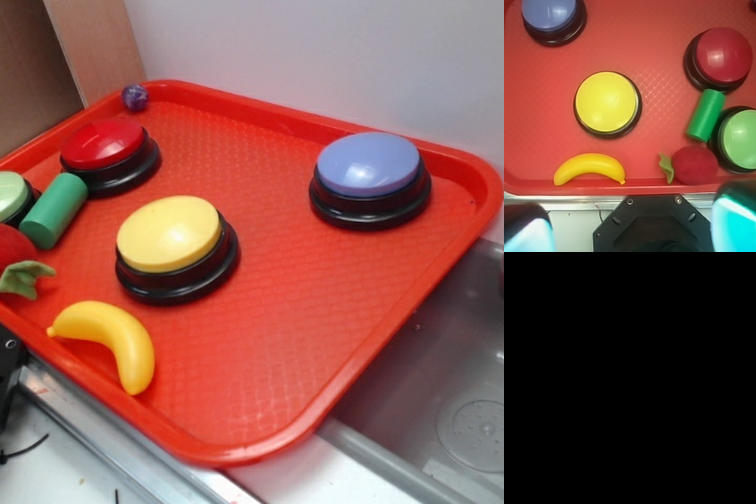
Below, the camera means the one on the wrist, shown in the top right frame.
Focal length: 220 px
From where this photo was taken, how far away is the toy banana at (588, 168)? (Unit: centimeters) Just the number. 25.8
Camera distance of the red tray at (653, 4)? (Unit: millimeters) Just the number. 301
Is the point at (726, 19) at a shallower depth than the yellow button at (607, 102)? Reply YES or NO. NO
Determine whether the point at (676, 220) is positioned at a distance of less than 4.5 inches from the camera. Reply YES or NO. NO
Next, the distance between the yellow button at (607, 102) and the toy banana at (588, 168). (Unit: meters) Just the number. 0.081
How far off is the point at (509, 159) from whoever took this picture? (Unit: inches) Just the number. 11.1
